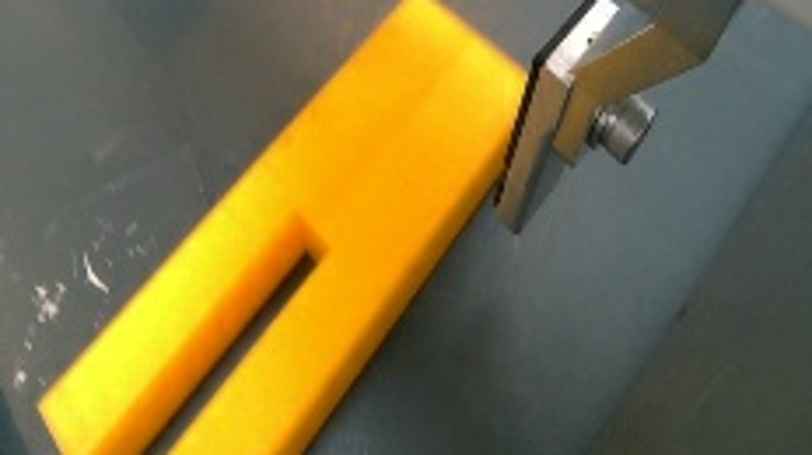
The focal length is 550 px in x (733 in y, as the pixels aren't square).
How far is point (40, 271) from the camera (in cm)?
17.7
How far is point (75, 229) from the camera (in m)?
0.183
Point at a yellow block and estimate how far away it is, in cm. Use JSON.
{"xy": [393, 155], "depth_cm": 16.5}
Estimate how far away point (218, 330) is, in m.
0.152
